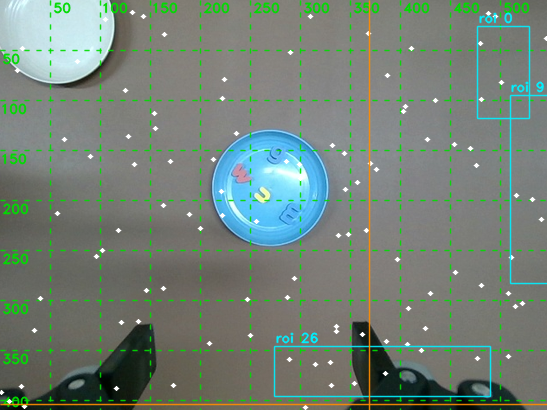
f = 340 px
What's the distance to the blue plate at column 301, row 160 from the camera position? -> 58.2cm.
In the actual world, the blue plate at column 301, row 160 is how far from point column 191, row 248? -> 25.0cm.
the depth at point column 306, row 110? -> 58.5cm.
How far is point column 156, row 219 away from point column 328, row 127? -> 34.5cm.
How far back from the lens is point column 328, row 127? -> 58.6cm.
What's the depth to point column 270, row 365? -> 60.7cm.
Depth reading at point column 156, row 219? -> 59.4cm.
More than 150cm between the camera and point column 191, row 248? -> No.
